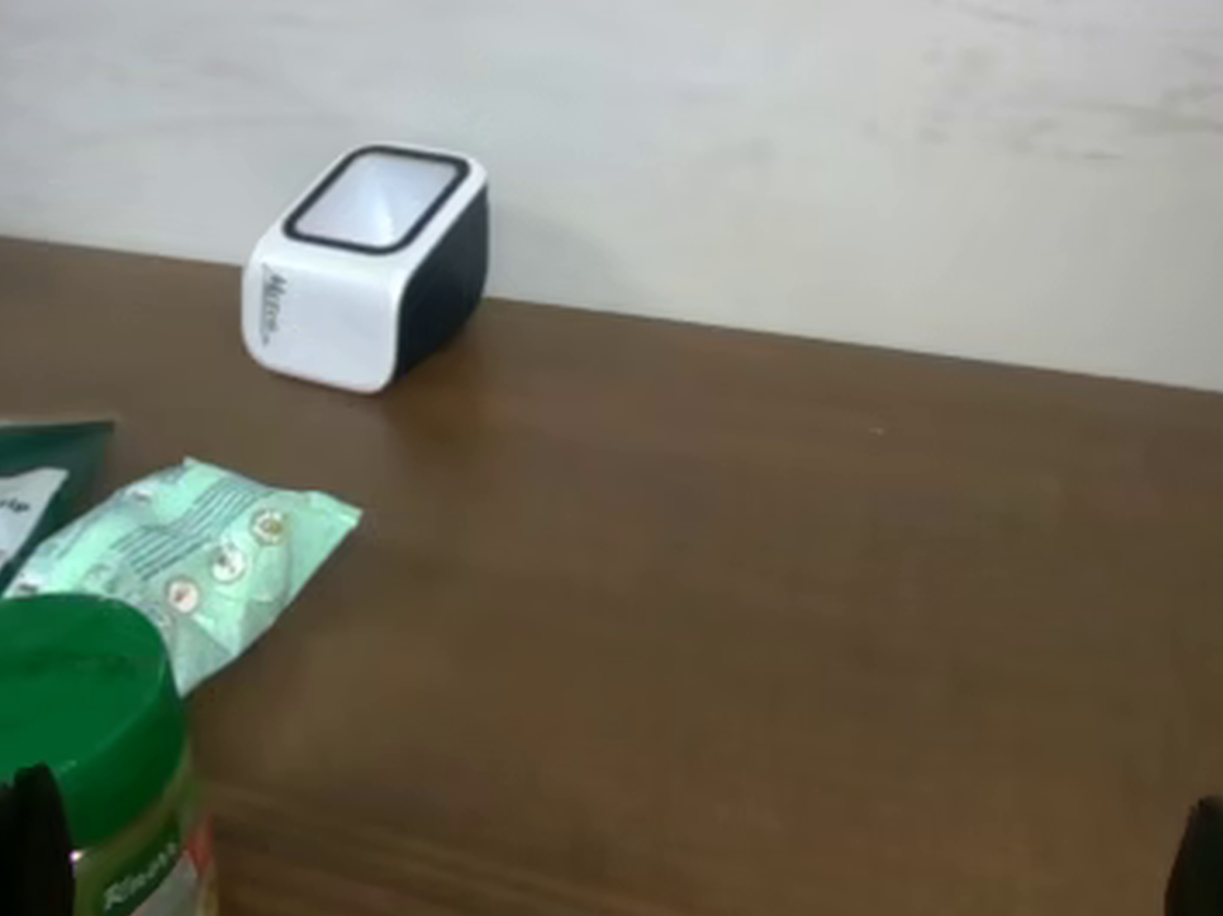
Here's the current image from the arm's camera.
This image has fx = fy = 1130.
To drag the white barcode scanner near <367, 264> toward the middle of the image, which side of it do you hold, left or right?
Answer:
right
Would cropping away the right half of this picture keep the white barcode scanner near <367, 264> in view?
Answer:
yes
